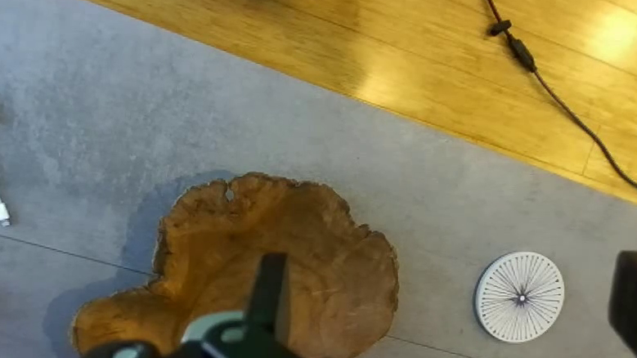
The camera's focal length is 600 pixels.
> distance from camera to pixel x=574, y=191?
About 2.1 ft
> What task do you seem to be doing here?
It isn't clear from this one view what task is going on.
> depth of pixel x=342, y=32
About 4.4 ft
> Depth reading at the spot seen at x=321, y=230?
About 1.8 ft
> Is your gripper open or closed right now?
I can't tell from this view whether my gripper is open or closed.
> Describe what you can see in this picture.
A brown wooden slab with a rough natural edge and a white round slotted disc are on a grey surface, with a dark cable lying on glossy wooden planks nearby.
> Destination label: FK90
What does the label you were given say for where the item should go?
FK90
